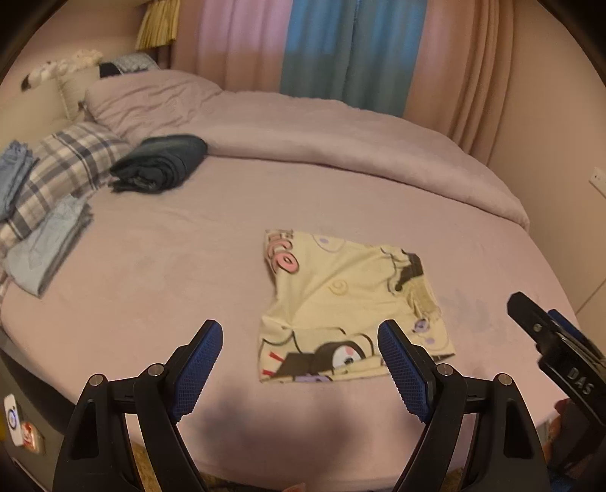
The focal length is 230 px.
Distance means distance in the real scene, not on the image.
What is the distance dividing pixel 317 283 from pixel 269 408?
0.163 m

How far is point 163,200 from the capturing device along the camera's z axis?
0.430m

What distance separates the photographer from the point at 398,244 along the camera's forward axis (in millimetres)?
408

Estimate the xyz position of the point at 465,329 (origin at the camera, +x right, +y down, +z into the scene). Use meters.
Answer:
(0.247, 0.110, 0.279)

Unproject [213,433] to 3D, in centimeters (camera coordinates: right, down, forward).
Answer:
(-8.6, 16.8, 16.1)

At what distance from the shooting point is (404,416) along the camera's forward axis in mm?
191

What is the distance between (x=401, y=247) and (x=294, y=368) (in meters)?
0.298

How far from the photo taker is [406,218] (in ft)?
1.584

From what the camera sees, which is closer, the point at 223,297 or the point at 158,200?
the point at 223,297

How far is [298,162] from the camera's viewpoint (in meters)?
0.628

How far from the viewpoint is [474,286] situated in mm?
350

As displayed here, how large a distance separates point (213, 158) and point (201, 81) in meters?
0.814

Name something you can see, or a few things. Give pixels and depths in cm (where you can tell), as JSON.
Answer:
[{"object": "plaid pillow", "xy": [64, 167]}, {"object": "heaped duvet", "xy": [341, 140], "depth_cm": 60.5}, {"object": "dark rolled garment", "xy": [159, 165], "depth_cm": 41.7}, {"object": "bed", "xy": [189, 257], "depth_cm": 32.3}, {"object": "pants", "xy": [349, 303], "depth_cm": 28.4}]

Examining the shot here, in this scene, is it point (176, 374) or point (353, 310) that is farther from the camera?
point (353, 310)

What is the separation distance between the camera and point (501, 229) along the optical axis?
0.548 meters

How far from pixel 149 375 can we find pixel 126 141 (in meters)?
0.861

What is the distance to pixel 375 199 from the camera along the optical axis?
524 millimetres
